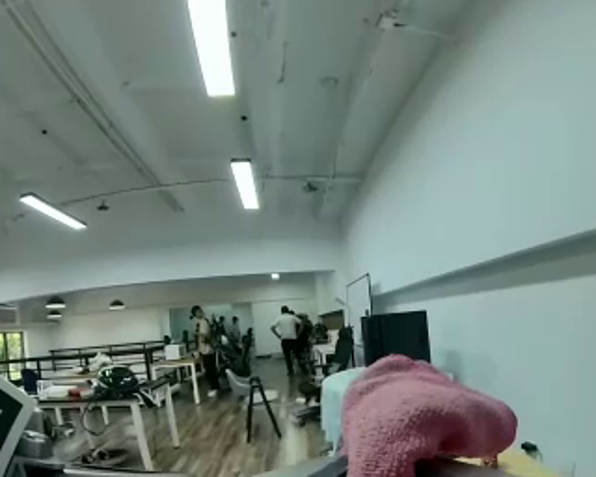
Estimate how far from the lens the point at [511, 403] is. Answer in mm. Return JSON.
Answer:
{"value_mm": 1087}
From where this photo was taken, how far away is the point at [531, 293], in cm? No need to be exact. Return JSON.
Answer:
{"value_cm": 108}
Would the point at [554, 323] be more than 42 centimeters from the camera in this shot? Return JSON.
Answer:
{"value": true}
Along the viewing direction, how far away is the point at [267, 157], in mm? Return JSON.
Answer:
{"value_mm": 3725}
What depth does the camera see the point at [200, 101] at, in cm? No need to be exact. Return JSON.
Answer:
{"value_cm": 290}
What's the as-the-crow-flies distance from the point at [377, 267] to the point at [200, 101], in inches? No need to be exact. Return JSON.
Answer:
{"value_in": 100}
